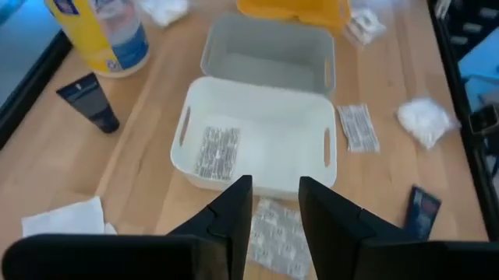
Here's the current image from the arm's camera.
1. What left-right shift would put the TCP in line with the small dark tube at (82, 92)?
21.8 cm to the left.
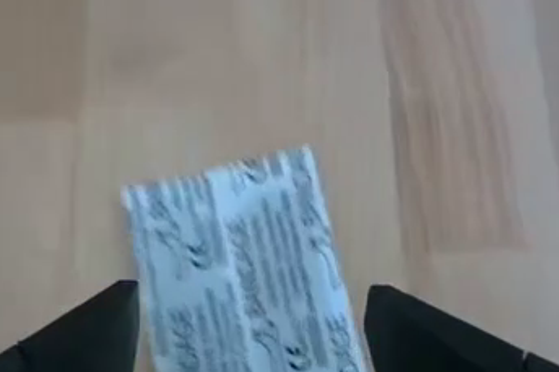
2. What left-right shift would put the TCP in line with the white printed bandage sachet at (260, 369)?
0.6 cm to the right.
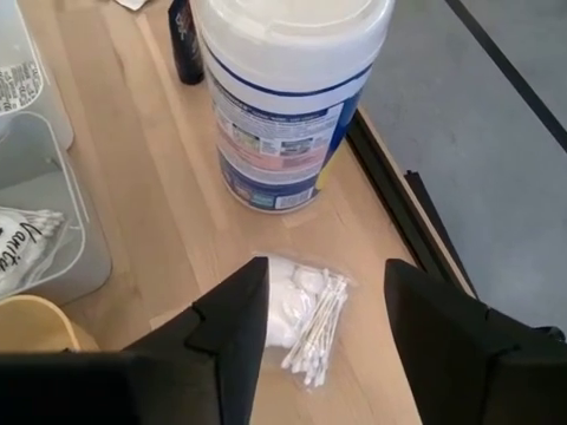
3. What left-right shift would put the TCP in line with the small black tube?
11.7 cm to the left.
